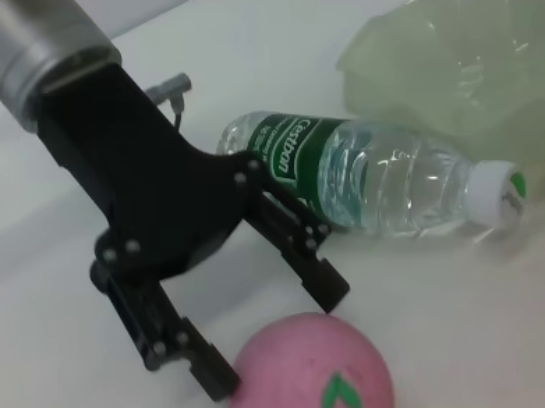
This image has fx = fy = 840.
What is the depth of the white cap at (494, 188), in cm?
41.4
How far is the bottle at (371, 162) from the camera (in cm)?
45.5
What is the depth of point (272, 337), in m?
0.344
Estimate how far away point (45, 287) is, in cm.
54.3
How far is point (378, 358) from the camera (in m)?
0.343
